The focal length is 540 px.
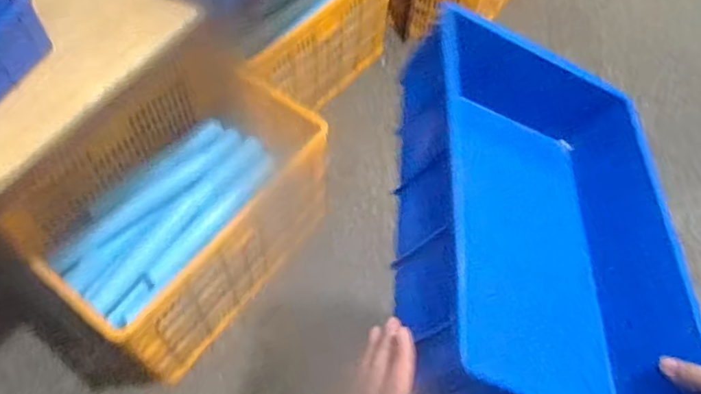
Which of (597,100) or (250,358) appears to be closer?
(597,100)

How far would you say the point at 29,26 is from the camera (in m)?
0.755

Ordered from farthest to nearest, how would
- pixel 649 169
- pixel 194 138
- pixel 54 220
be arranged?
pixel 194 138, pixel 54 220, pixel 649 169

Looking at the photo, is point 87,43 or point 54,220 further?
point 54,220

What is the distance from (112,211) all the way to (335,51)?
0.782 m

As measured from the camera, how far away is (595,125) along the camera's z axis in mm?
665

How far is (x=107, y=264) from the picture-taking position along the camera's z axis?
1.298 metres

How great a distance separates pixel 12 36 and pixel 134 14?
0.228m

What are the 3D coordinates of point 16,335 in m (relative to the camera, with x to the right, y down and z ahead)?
(-0.858, 0.356, 1.364)

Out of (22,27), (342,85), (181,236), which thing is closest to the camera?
(22,27)

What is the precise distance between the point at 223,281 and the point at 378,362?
84.9cm

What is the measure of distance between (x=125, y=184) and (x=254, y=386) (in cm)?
59.5

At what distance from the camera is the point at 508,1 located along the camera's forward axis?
6.519 feet

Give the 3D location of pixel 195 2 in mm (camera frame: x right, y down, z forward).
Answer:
(-266, -333, 908)

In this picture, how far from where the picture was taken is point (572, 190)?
67.9cm

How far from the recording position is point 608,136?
2.142ft

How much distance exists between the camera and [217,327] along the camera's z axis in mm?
1328

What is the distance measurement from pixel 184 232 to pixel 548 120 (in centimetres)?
96.2

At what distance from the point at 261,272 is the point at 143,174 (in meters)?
0.403

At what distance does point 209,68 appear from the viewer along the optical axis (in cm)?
147.8

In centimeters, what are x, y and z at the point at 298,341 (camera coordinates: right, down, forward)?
(-13.6, 37.1, 139.2)

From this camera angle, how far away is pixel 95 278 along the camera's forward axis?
1.268m

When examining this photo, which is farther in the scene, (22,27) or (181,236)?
(181,236)
